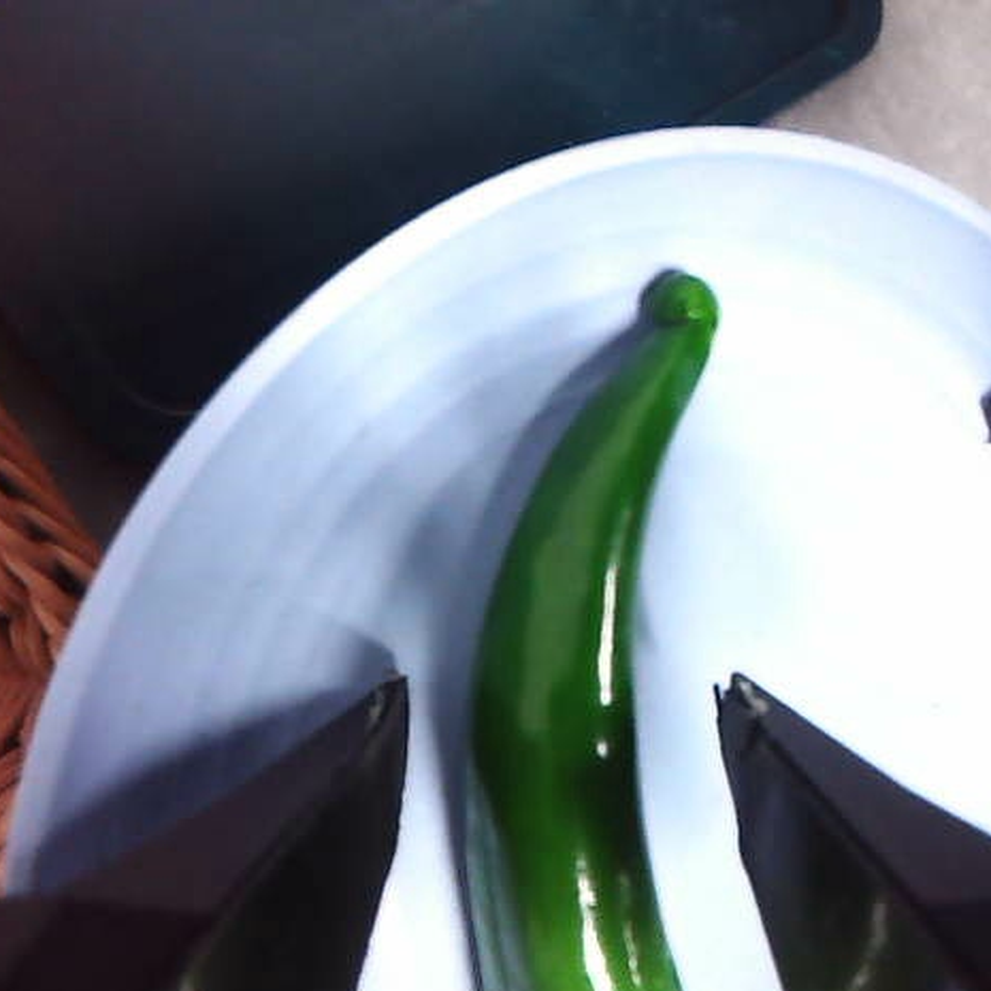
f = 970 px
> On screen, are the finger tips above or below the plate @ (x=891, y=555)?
below
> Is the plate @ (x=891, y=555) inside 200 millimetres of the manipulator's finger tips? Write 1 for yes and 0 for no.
1
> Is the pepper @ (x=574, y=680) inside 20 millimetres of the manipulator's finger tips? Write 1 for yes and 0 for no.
1
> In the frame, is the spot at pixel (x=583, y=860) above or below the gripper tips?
below
